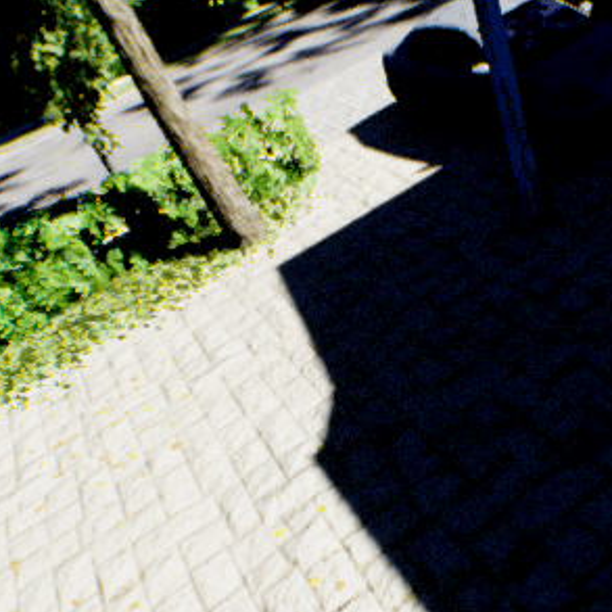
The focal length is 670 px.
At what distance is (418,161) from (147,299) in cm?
467

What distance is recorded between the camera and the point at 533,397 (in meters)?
5.71

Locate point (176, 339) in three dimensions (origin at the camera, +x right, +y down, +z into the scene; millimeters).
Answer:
(-1628, 504, 9350)

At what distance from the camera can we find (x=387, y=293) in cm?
810

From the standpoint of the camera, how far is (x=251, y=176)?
1179 centimetres

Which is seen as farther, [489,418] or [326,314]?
[326,314]

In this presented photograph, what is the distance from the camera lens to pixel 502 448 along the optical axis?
213 inches

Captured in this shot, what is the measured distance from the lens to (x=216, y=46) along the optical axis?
24.3 m

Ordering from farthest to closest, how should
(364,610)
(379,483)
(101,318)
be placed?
(101,318) → (379,483) → (364,610)

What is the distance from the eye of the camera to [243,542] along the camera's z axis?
19.3ft

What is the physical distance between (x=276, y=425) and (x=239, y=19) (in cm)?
2319

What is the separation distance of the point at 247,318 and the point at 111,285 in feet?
11.6

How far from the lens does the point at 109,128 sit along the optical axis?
20992 mm

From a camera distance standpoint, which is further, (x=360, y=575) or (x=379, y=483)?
(x=379, y=483)

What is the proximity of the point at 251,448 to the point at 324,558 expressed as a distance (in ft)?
5.86

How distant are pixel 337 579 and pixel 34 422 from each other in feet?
17.8

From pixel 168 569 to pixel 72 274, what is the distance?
646 centimetres

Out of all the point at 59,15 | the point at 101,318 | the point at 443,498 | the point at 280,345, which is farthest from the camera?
the point at 59,15

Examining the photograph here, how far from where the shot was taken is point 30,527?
291 inches

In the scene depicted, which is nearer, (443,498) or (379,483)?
(443,498)

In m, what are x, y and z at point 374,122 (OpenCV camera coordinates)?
(1.41, -3.39, 12.99)

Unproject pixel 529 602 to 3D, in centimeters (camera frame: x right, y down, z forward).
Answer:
(154, 205, 422)

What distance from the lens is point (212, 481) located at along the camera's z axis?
6.71 metres
